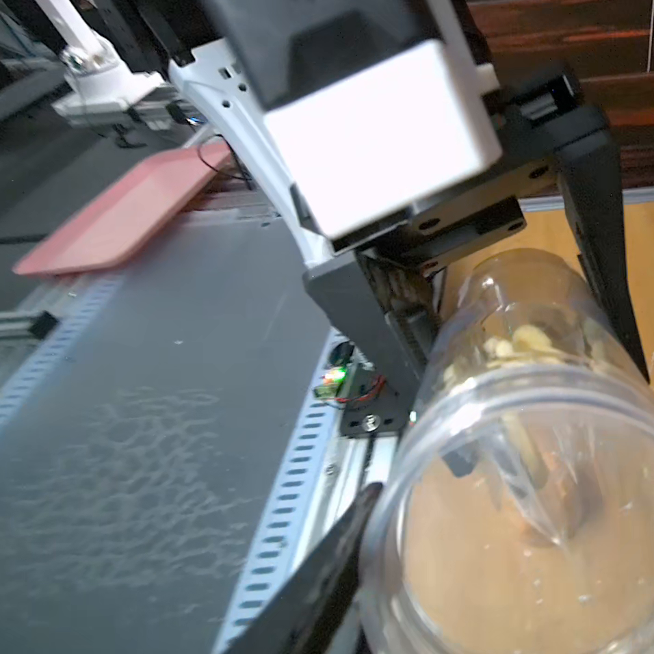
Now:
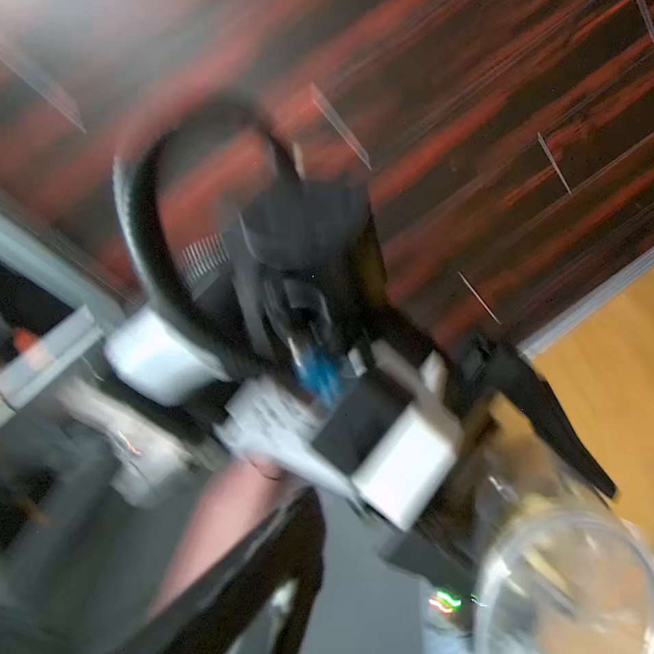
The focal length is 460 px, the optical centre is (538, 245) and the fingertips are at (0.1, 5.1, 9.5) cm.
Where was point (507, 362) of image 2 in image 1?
[592, 122]
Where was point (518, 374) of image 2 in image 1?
[600, 146]
